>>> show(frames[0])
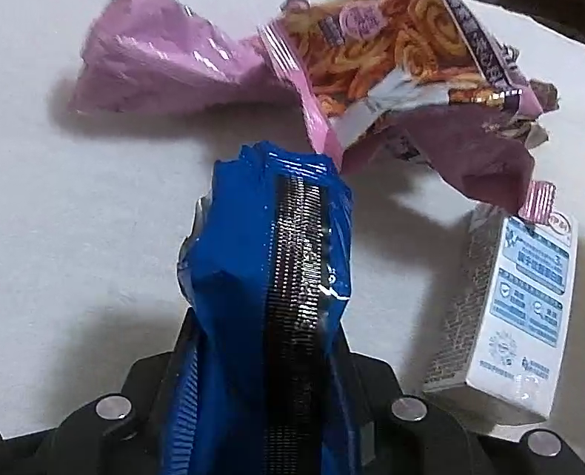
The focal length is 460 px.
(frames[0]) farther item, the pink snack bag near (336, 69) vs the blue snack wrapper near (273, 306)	The pink snack bag.
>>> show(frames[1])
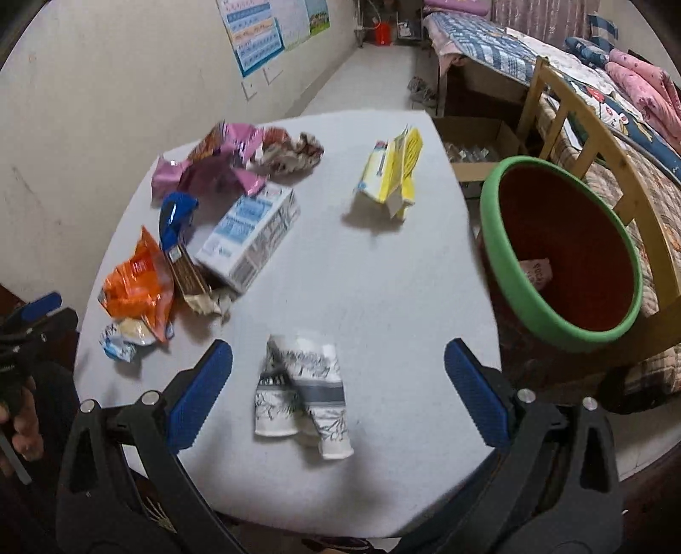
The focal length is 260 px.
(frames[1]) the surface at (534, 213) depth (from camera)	30 centimetres.
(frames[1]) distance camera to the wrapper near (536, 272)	34 centimetres.
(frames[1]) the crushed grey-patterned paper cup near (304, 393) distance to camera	15 centimetres.
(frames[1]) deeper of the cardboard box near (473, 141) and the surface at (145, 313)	The cardboard box near (473, 141).
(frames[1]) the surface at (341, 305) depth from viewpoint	23 centimetres.
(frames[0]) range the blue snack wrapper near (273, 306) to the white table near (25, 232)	14 centimetres.
